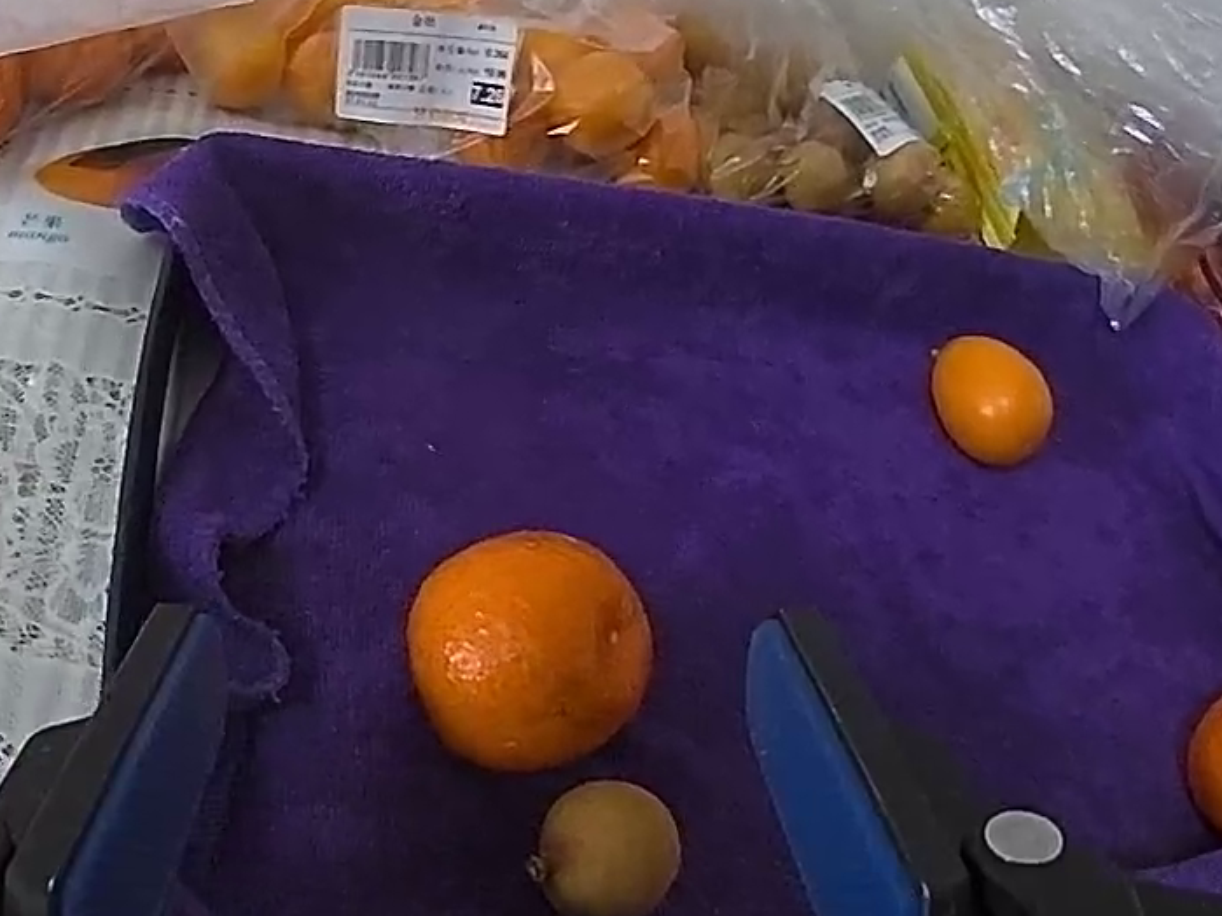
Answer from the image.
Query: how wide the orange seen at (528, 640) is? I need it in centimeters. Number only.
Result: 4.1
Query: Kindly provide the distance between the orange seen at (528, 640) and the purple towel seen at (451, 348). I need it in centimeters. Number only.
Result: 11.2
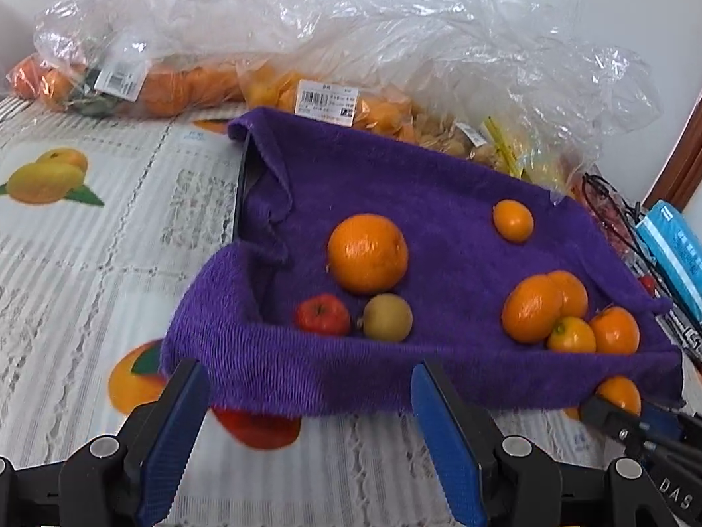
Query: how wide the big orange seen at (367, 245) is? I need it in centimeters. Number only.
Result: 4.3
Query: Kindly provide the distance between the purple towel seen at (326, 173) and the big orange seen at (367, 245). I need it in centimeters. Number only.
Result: 11.5
